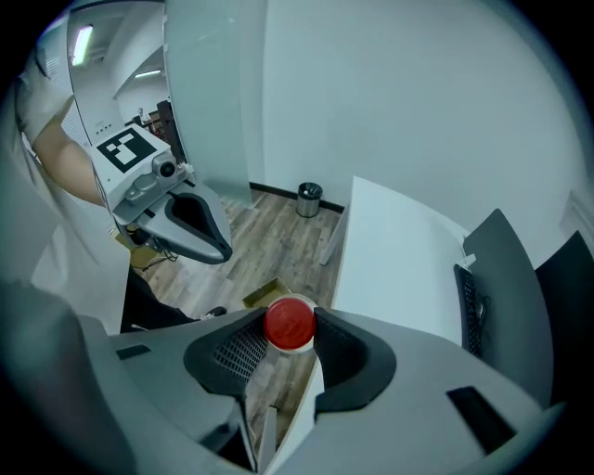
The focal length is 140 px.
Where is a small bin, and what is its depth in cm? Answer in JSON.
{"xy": [310, 192], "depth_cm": 140.4}
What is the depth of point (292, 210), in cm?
155.2
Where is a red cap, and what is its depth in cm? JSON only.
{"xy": [290, 322], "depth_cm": 8.3}
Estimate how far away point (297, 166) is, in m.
1.340
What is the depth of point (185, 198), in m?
0.137
